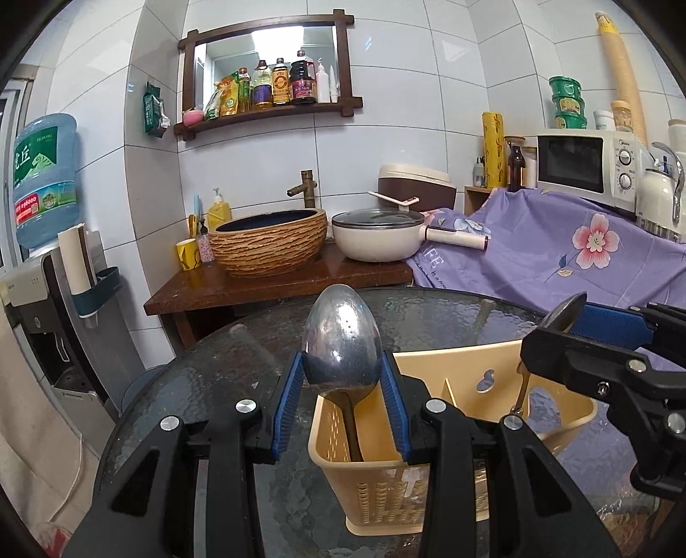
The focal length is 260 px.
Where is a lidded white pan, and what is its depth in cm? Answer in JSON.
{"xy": [377, 241], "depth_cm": 68.9}
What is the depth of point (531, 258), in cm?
64.0
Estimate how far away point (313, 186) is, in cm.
95.5
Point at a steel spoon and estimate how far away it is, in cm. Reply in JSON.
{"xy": [341, 339], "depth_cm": 11.3}
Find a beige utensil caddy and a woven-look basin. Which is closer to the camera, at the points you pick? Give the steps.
Beige utensil caddy: at (386, 494), depth ≈ 9.8 cm
Woven-look basin: at (270, 245), depth ≈ 66.2 cm
Depths: 9.8 < 66.2
Closer to the camera: beige utensil caddy
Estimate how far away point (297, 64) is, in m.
0.718
